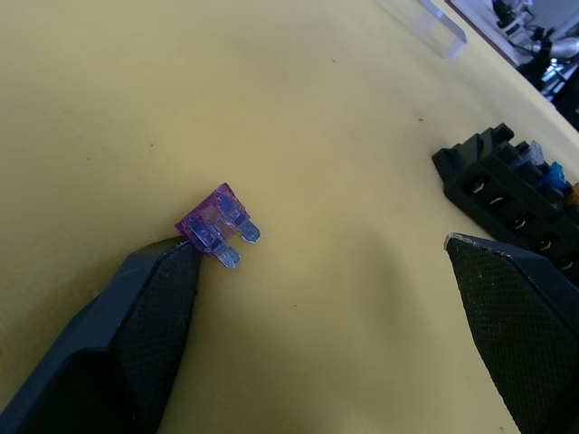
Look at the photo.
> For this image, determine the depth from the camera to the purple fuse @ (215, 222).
0.090 meters
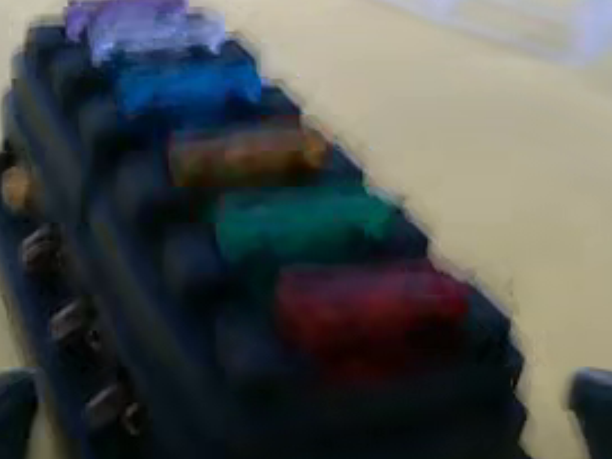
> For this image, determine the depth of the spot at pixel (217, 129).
0.120 meters
